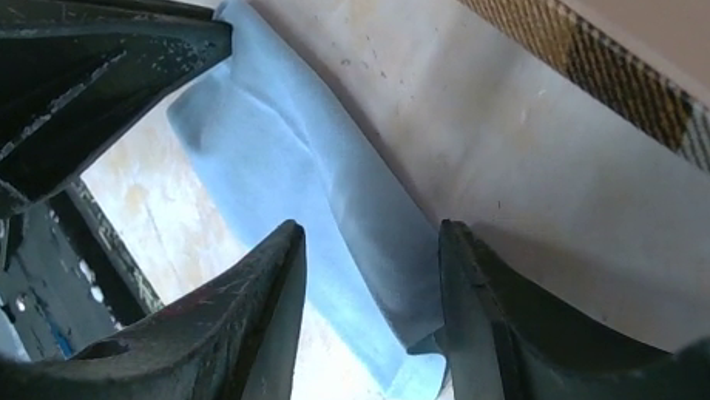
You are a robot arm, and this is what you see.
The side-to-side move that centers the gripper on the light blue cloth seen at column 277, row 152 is 33 millimeters to the left.
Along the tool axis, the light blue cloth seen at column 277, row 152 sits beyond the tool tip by 44 millimeters.
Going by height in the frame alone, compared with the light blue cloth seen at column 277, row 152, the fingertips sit lower.
